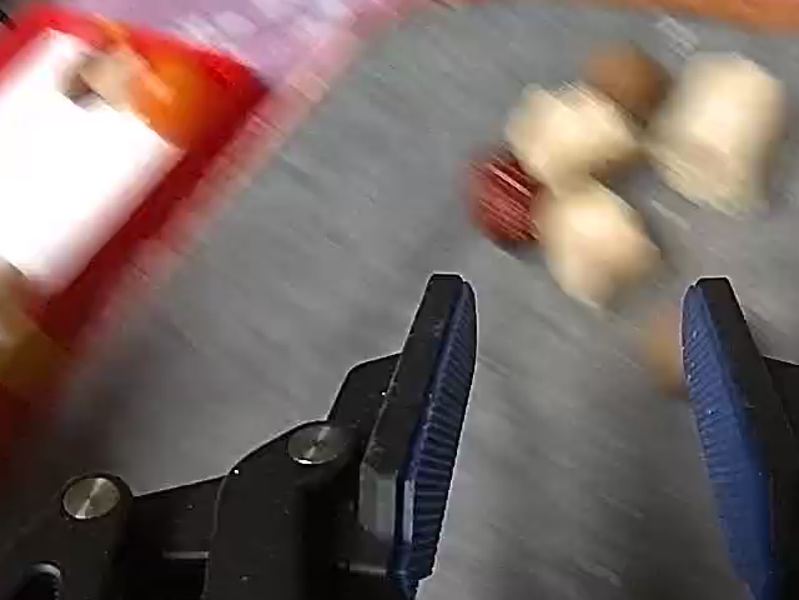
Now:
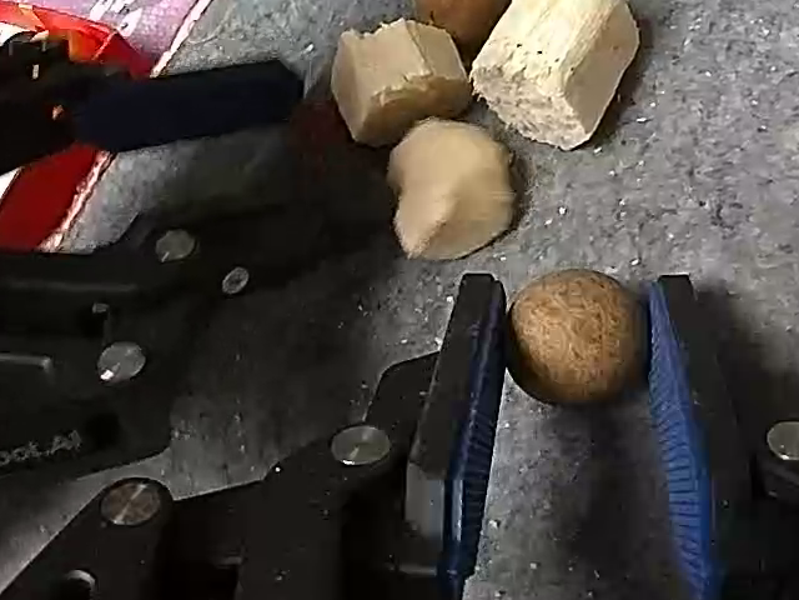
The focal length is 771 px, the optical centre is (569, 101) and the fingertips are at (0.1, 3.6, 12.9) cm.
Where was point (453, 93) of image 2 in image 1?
[628, 158]
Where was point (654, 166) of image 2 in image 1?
out of view
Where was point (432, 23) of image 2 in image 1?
[607, 97]
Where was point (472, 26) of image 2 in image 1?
[641, 104]
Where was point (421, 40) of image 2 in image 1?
[599, 110]
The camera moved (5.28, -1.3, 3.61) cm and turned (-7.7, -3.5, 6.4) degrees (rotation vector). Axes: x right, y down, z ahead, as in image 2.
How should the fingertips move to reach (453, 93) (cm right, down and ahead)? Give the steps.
In image 1: (628, 158)
Lens distortion: small
Corrected for the turn = (628, 158) rotated by (7.7, 3.5, -6.4) degrees = (676, 45)
Parallax in x = 676 - 453 = 223 px
Pixels from centre = 676 - 569 = 107 px
Depth = (focal length * move right - pixels from centre * move ahead) / parallax = (771 * 5.28 - 107 * 3.61) / 223 = (4070.88 - 386.27) / 223 = 3684.61 / 223 = 16.5 cm
Right of the camera = (x - centre x) * depth / focal length = (453 - 569) * 16.5 / 771 = -2.5 cm
Down from the camera = (y - centre y) * depth / focal length = (93 - 101) * 16.5 / 771 = -0.2 cm
From the fingertips = (right, down, depth) - fingertips = (-2.5, -0.2, 16.5) - (0.1, 3.6, 12.9) = (-2.6, -3.8, 3.6) cm
Is that point where the fingertips would close? no
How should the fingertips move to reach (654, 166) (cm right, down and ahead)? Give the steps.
In image 1: out of view, so can't triangulate
Depth: about 14.5 cm
Right of the camera = (x - centre x) * depth / focal length = (654 - 569) * 14.5 / 771 = 1.6 cm
Down from the camera = (y - centre y) * depth / focal length = (166 - 101) * 14.5 / 771 = 1.2 cm
From the fingertips = (right, down, depth) - fingertips = (1.6, 1.2, 14.5) - (0.1, 3.6, 12.9) = (1.5, -2.4, 1.6) cm
Is that point where the fingertips would close? no
